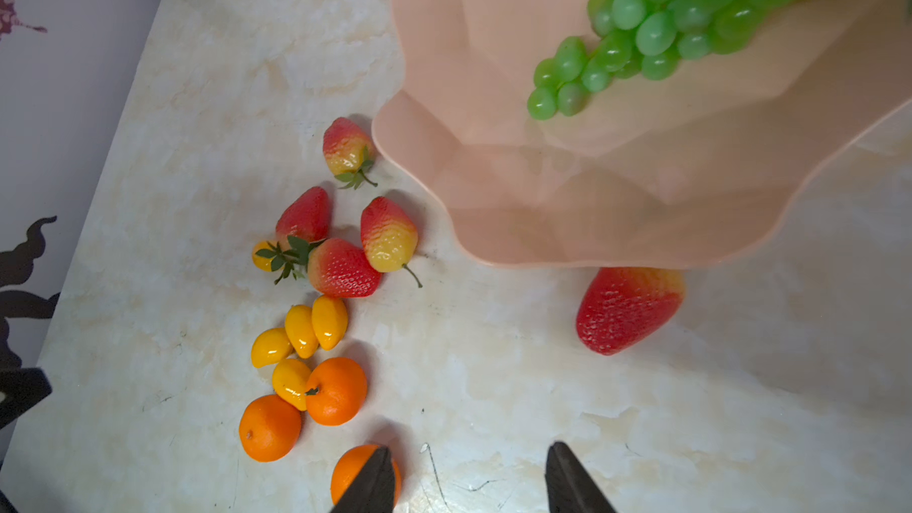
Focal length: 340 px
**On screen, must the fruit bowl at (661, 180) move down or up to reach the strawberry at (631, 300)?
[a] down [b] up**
[a]

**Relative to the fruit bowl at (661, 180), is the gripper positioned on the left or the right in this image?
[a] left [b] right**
[a]

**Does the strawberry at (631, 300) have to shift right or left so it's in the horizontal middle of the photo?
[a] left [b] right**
[a]

